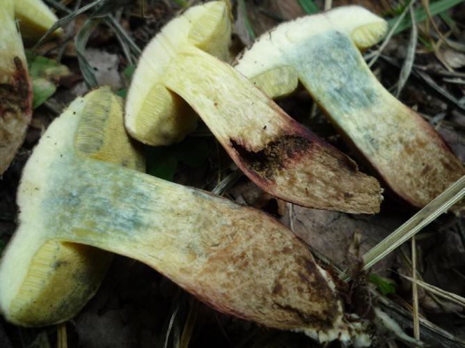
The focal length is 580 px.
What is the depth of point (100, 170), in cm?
14.3
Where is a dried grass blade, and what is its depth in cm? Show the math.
Location: (414, 224)
Endpoints: (344, 280), (464, 184)
Size in the image = sqrt((464 - 344)^2 + (280 - 184)^2) = 154 px
Real size: about 3.9 cm
Distance = focal length * real size / size in the image = 580 * 3.9 / 154 = 14.7 cm
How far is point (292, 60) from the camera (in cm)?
16.0
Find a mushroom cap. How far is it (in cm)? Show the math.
Location: (297, 37)
Endpoints: (241, 72), (374, 14)
Size in the image = sqrt((374 - 241)^2 + (72 - 14)^2) = 145 px
Real size: about 4.0 cm
Distance = focal length * real size / size in the image = 580 * 4.0 / 145 = 16.0 cm
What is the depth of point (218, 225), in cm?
13.7
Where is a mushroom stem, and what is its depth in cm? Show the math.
Location: (178, 240)
Endpoints: (22, 182), (359, 326)
Size in the image = sqrt((359 - 22)^2 + (326 - 182)^2) = 366 px
Real size: about 8.5 cm
Distance = focal length * real size / size in the image = 580 * 8.5 / 366 = 13.5 cm
